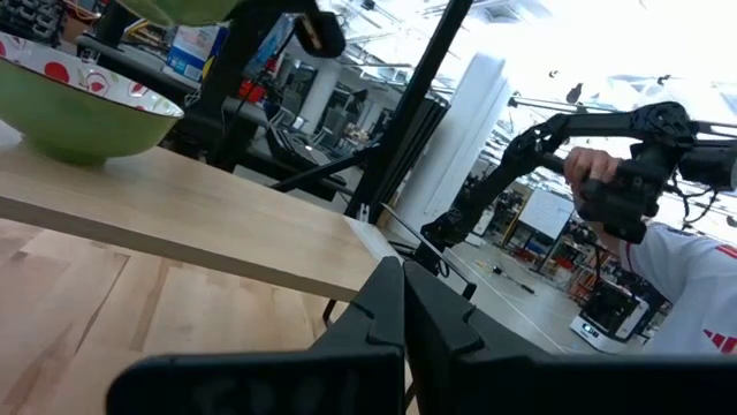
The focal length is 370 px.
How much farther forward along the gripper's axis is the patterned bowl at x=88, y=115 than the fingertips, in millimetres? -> About 159 millimetres.
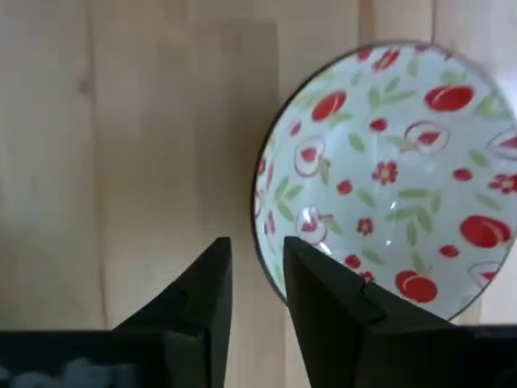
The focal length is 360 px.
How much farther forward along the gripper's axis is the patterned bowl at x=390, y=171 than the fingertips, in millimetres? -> About 76 millimetres.
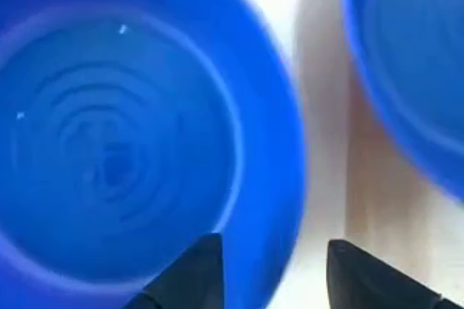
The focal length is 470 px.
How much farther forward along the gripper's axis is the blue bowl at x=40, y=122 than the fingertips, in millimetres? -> About 48 millimetres.
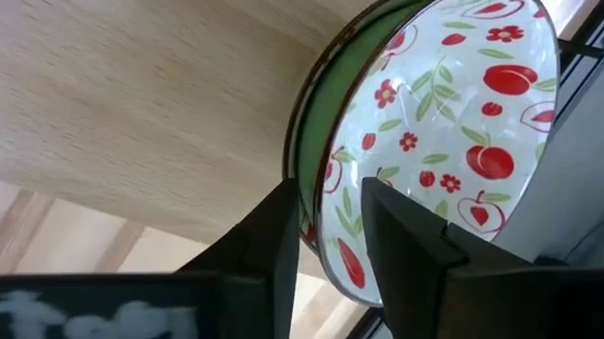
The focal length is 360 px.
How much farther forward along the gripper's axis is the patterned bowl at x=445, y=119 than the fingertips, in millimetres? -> About 69 millimetres.
